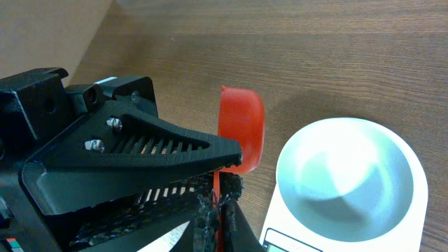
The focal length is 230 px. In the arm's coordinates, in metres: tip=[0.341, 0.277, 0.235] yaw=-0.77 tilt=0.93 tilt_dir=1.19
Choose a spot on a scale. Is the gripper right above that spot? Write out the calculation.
Scale: at (347, 206)
Going straight down, the gripper lands at: (294, 217)
Offset right in the picture ≈ 0.049 m
Offset up in the picture ≈ 0.011 m
Picture right, in the arm's axes = (cos(yaw), sin(yaw)) = (cos(-0.77), sin(-0.77)) = (0.718, -0.696)
Picture up, in the arm's axes = (-sin(yaw), cos(yaw)) = (0.696, 0.718)
Move = offset right · picture right + offset up · picture up = 0.049 · (0.718, -0.696) + 0.011 · (0.696, 0.718) = (0.043, -0.026) m
Goal = tip + move = (0.341, 0.277) + (0.043, -0.026) = (0.384, 0.251) m
Distance to move = √(0.043² + (-0.026)²) = 0.050 m
Lined up (within 0.02 m)? 0.050 ≥ 0.02, so no
